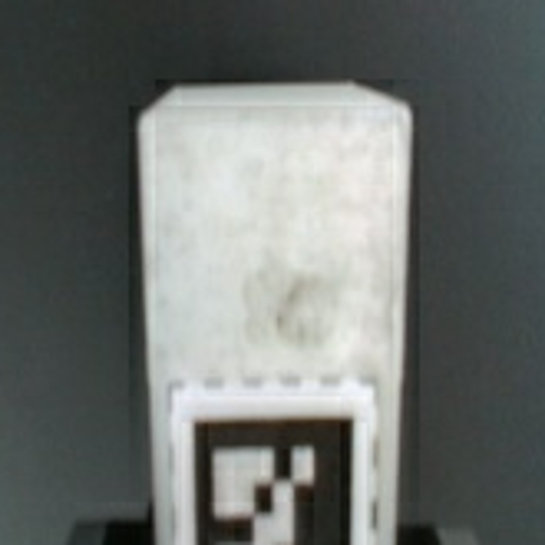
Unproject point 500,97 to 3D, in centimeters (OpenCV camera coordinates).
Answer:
(4.1, -1.8, 9.7)

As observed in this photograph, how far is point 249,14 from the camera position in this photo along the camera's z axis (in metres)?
0.09

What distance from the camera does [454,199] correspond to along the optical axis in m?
0.10

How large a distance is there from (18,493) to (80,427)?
1.7 centimetres

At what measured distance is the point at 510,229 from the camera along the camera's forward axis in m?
0.10

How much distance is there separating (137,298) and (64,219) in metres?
0.02

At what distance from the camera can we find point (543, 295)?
104mm

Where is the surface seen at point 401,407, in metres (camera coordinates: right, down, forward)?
(0.026, 0.015, 0.107)

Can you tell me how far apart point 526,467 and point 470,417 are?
1.3 cm

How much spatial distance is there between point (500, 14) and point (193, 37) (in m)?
0.05

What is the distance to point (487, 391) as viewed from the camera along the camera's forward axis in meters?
0.11

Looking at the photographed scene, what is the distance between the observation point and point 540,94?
3.82 inches

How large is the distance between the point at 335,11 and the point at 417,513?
6.0cm

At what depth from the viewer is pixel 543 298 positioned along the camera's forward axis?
0.10 m

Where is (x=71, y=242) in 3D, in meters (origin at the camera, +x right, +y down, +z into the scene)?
(-0.039, -0.003, 0.100)

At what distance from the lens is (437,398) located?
107 mm

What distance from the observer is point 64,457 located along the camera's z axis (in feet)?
0.35
